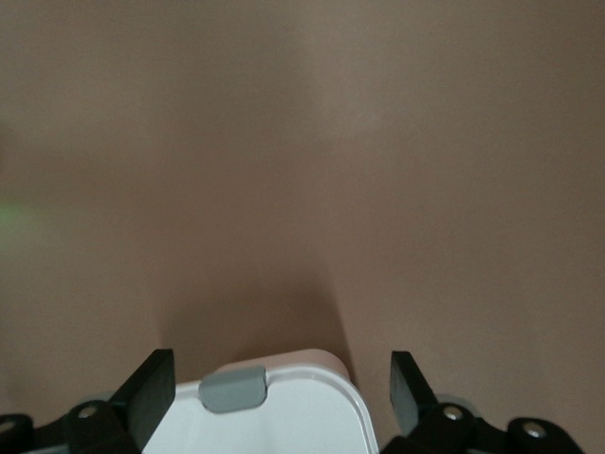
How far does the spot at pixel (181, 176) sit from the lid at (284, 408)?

~33.1 cm

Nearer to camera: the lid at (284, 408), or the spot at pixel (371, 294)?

the lid at (284, 408)

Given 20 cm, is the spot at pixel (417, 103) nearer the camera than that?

no

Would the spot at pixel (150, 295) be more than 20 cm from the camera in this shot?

yes

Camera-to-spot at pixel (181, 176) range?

~51.1 cm

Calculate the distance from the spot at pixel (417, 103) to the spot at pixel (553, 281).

~27.6 cm

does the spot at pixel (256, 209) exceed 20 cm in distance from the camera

yes

